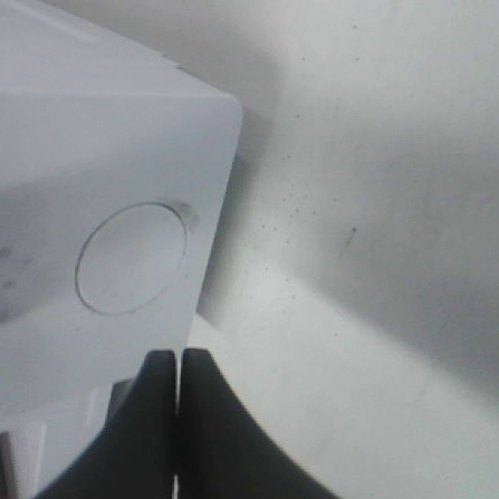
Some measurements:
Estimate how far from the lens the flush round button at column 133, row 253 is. Approximately 5.9 inches
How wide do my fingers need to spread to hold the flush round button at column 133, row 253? Approximately 1.3 inches
